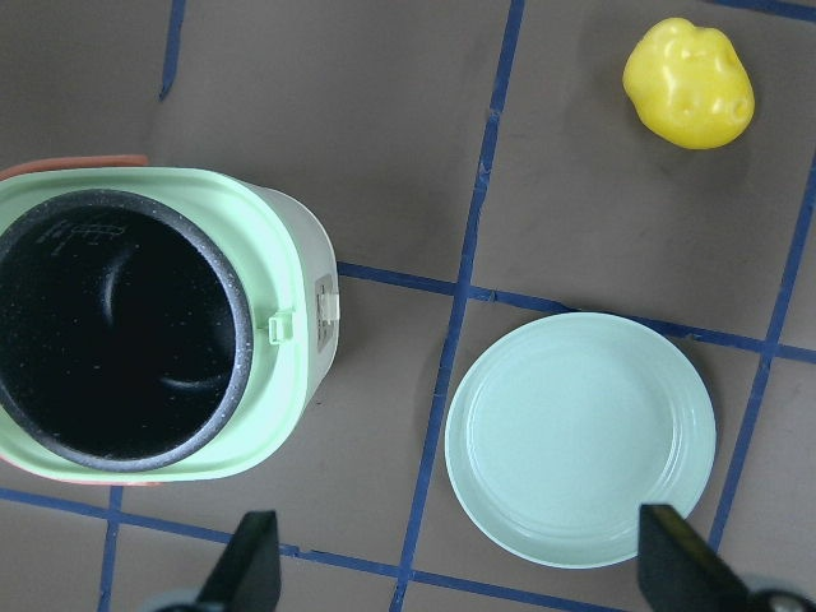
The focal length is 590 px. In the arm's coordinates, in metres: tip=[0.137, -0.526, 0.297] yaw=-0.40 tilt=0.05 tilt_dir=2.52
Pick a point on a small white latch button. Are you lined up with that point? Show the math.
Small white latch button: at (327, 311)
Where the gripper would land: (447, 348)
Error right in the picture ≈ -0.075 m
Error up in the picture ≈ 0.040 m
Picture right, in the arm's axes = (cos(yaw), sin(yaw)) = (cos(-0.40), sin(-0.40)) = (0.921, -0.389)
Picture up, in the arm's axes = (-sin(yaw), cos(yaw)) = (0.389, 0.921)
Move = error right · picture right + error up · picture up = -0.075 · (0.921, -0.389) + 0.040 · (0.389, 0.921) = (-0.054, 0.066) m
Target = tip + move = (0.137, -0.526) + (-0.054, 0.066) = (0.083, -0.460) m
Length of the move = √((-0.054)² + 0.066²) = 0.085 m
Lined up (within 0.02 m)? 0.085 ≥ 0.02, so no
